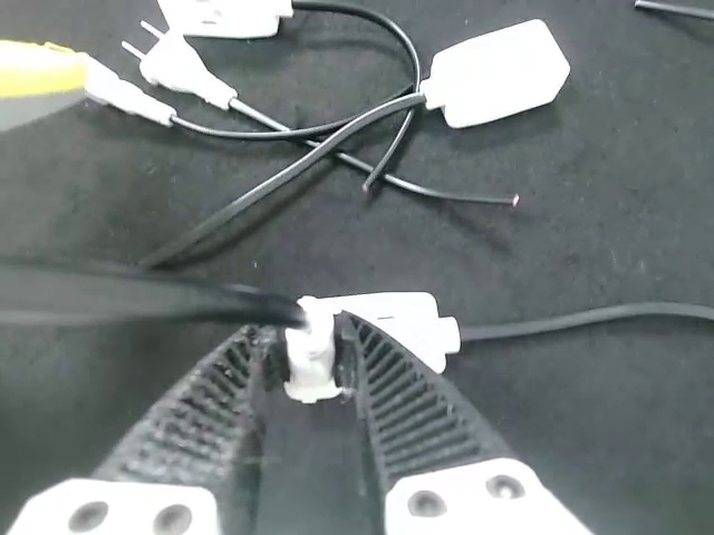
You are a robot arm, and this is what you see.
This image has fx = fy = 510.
Operator: Estimate the camera's range to pixel (x=295, y=447). Round it. Say it as you would aloud.
Robot: seventeen centimetres
Operator: Estimate the camera's range to pixel (x=321, y=365). Round it. Say it as you would aloud.
Robot: twelve centimetres
Operator: Estimate the camera's range to pixel (x=459, y=271). Round it. Say it as you would aloud.
Robot: nineteen centimetres
Operator: Estimate the camera's range to pixel (x=104, y=240). Round it. Say it as you would aloud.
Robot: twenty centimetres
